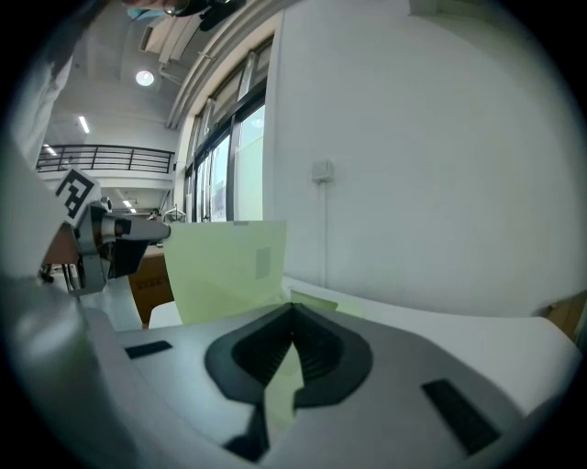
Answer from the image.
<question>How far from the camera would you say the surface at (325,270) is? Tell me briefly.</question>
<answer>Around 1.9 feet.</answer>
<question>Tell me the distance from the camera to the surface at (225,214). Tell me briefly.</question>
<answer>Around 5.7 feet.</answer>
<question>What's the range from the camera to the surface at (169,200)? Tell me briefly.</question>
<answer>Around 10.8 feet.</answer>
